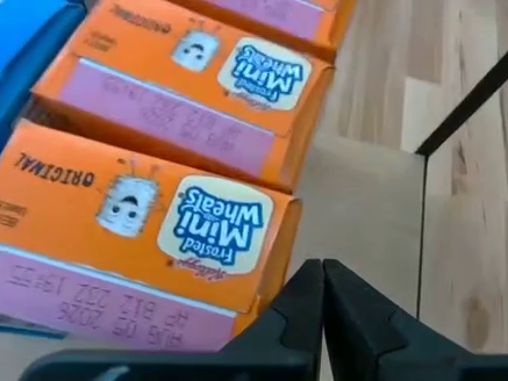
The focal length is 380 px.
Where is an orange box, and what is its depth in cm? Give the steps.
Position in the image: (120, 247)
Endpoints: (91, 335), (142, 155)
Size in pixels = √((142 - 91)² + (335 - 155)²) = 187 px
Actual size ≈ 4.0 cm
Depth = focal length · actual size / size in pixels = 380 · 4.0 / 187 = 8.1 cm
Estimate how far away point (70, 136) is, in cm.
8.7
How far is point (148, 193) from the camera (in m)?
0.09
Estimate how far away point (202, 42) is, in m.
0.10
